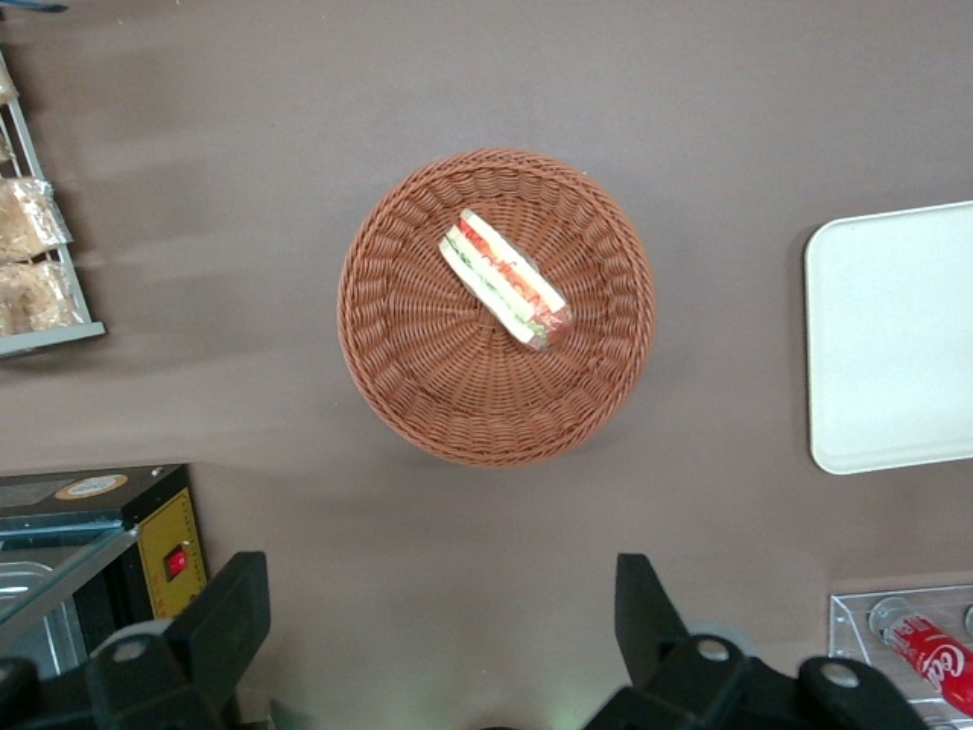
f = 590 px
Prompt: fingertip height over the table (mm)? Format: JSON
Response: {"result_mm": 451}

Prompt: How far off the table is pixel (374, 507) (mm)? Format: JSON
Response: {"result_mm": 0}

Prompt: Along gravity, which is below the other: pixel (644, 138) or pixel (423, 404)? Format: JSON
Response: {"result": "pixel (644, 138)"}

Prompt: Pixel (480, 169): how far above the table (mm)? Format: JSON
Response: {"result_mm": 52}

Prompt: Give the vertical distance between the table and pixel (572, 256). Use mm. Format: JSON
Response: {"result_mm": 17}

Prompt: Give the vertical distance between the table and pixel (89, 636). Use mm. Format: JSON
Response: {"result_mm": 141}

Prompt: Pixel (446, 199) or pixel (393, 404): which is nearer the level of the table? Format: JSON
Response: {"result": "pixel (446, 199)"}

